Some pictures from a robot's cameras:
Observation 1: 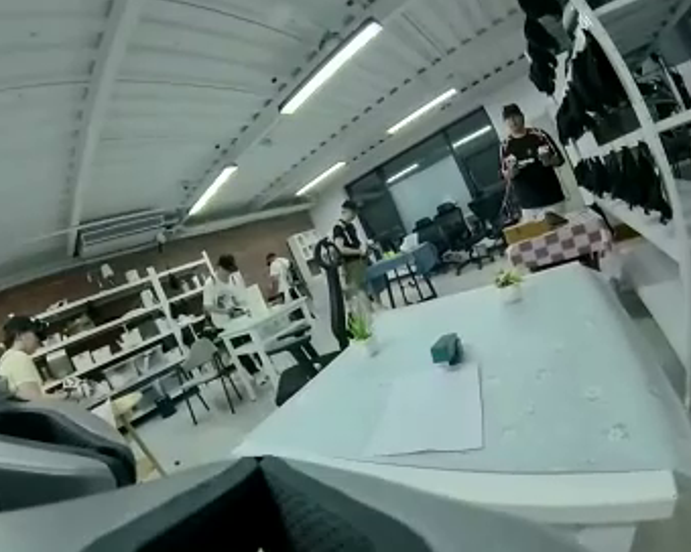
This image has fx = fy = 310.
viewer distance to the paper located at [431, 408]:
0.44 meters
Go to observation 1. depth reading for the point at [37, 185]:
2.01 meters
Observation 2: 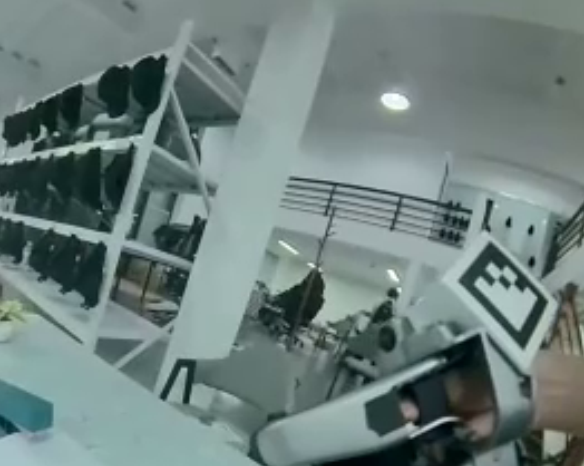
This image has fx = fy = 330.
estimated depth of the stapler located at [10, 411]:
0.21 meters
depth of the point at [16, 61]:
3.27 meters
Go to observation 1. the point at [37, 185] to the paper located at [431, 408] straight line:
3.64 meters
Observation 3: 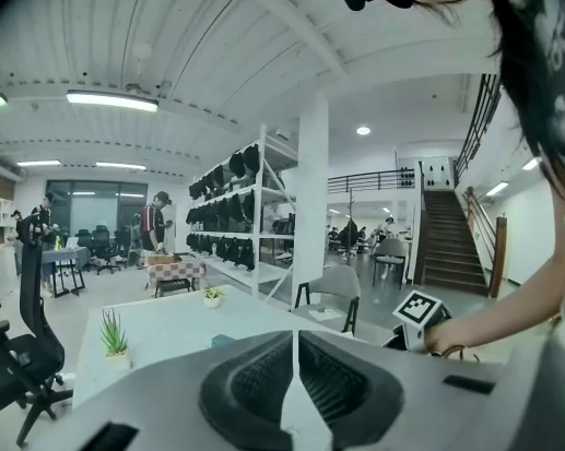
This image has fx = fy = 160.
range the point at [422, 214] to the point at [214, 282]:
3.77 meters
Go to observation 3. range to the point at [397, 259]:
2.18 meters
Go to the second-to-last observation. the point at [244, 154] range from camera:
1.70 meters
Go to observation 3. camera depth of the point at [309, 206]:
1.60 meters
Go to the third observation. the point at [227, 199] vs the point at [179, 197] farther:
the point at [179, 197]
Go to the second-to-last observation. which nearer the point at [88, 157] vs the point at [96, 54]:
the point at [88, 157]
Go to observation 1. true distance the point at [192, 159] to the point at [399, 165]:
3.70 meters
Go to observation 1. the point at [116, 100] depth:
1.92 meters
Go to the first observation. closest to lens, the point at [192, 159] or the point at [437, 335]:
the point at [437, 335]
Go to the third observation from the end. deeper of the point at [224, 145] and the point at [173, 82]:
the point at [224, 145]
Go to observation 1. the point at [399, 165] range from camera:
5.72 meters
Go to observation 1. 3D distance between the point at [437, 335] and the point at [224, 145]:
3.85 meters
